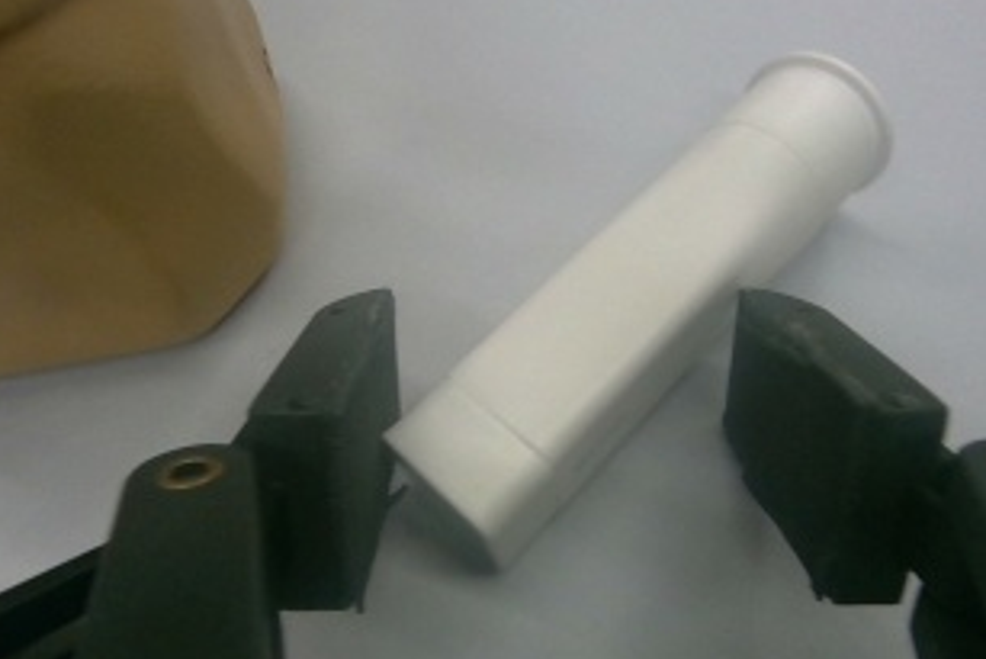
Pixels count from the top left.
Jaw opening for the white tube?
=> 21 millimeters
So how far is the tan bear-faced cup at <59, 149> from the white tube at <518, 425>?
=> 59 millimeters
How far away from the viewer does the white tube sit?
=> 84 millimeters
